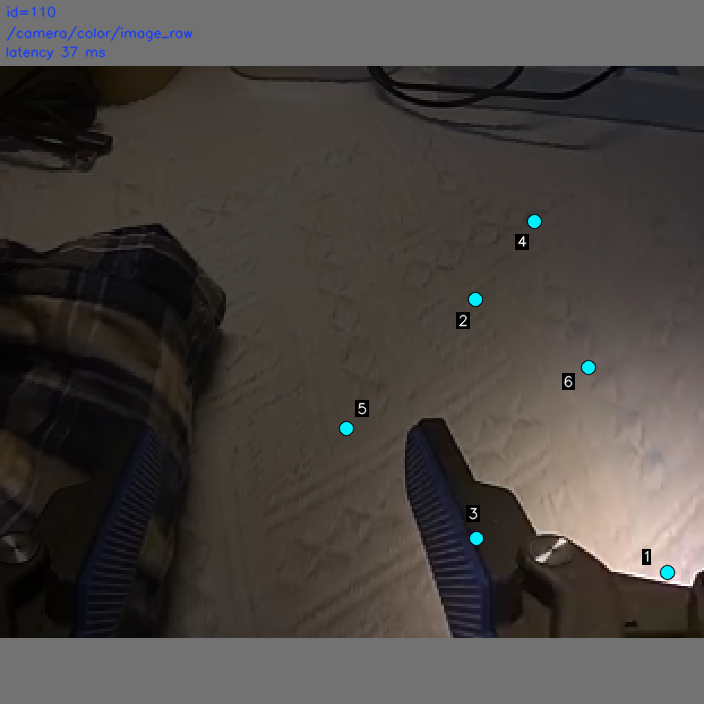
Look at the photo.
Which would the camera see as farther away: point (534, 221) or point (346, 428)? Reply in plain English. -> Farther: point (534, 221)
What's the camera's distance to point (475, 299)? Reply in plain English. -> Its depth is about 21.1 cm.
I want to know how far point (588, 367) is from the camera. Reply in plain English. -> That's 19.2 cm.
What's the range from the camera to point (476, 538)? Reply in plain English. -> I'd estimate 8.6 cm.
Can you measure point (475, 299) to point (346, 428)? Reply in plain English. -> approx 6.7 cm
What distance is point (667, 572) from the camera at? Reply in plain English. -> Roughly 15.0 cm.
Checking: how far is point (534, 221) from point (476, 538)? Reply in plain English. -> It's about 17.5 cm.
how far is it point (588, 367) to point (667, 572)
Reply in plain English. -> My estimate is 7.3 cm.
